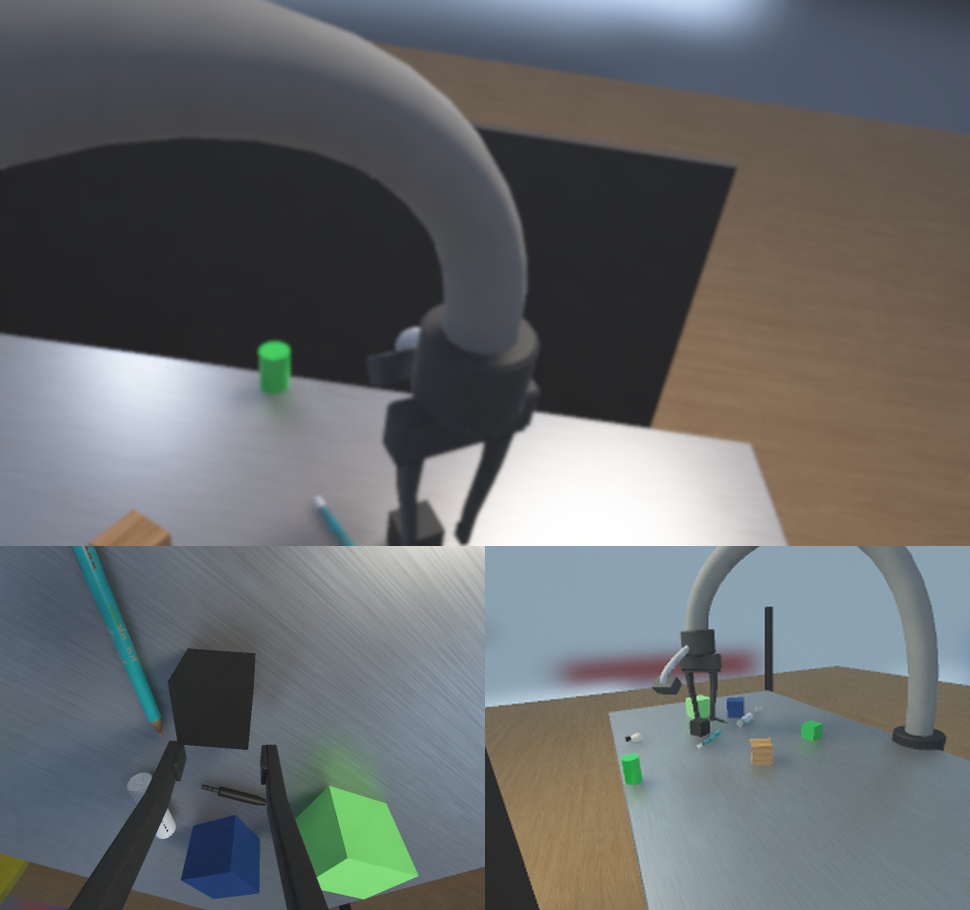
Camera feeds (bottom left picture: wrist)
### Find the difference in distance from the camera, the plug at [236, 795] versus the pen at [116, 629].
Estimated 7.5 cm.

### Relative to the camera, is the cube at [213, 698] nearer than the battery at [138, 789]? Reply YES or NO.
YES.

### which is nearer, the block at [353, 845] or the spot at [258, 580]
The nearer one is the spot at [258, 580].

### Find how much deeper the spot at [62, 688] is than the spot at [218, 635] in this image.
The spot at [62, 688] is farther by 2.4 cm.

